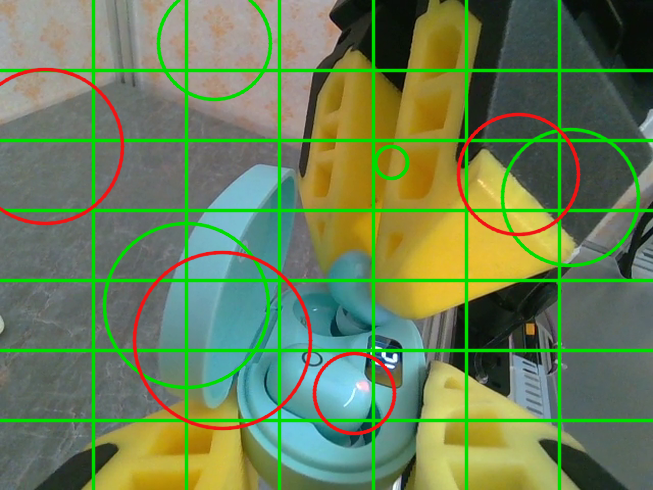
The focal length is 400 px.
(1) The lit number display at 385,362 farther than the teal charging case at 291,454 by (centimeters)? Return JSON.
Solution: {"answer_cm": 2.0}
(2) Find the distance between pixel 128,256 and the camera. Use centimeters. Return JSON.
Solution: {"answer_cm": 48.3}
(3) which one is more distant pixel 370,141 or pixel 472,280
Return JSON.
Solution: {"answer": "pixel 370,141"}
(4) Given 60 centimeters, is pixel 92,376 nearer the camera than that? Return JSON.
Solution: {"answer": true}
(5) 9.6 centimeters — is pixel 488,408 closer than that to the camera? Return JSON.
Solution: {"answer": true}
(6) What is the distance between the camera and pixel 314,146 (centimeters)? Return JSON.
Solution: {"answer_cm": 12.1}
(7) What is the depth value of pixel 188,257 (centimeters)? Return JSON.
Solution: {"answer_cm": 6.1}
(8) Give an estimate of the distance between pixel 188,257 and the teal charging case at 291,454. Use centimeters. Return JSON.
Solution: {"answer_cm": 3.8}
